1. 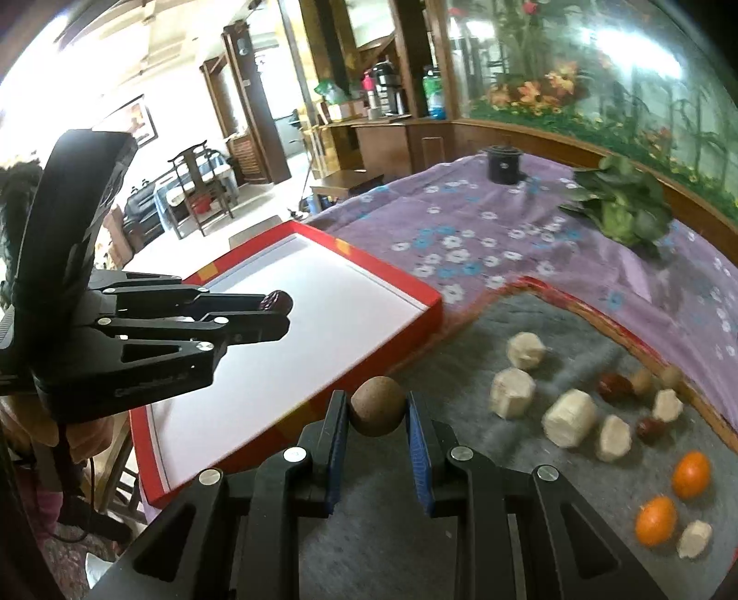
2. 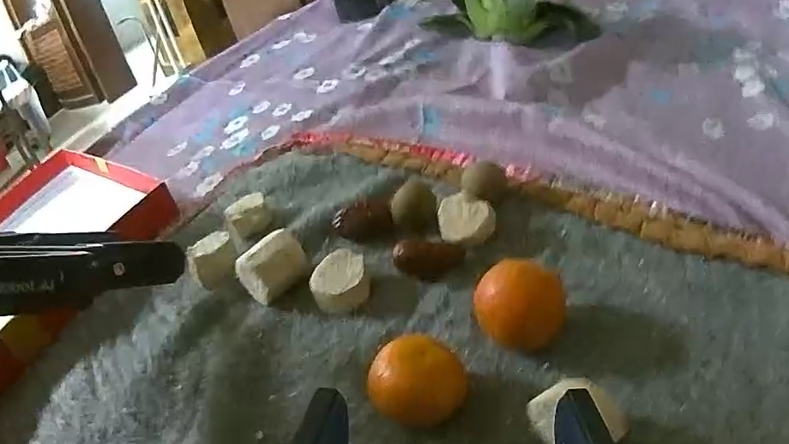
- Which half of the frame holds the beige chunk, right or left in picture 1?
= right
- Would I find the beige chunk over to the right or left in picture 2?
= left
